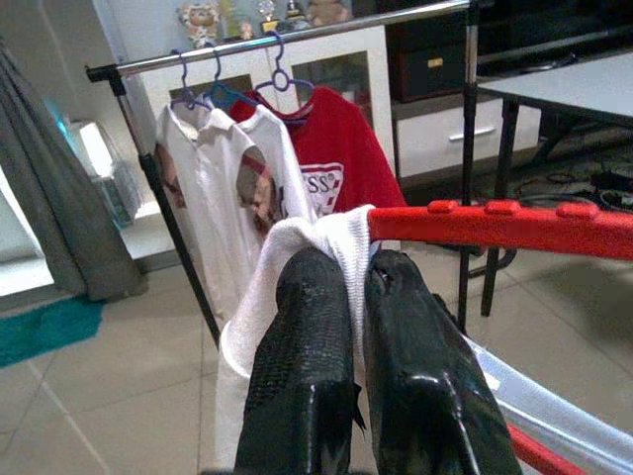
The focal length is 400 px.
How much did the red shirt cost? I can't tell the red shirt's price from a photo.
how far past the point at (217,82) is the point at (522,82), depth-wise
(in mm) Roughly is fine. 180 millimetres
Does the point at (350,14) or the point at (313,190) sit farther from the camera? The point at (350,14)
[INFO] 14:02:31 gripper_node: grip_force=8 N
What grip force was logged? The logged grip force was 8 N.
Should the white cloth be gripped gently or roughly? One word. Gently
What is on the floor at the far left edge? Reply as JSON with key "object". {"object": "teal rug"}
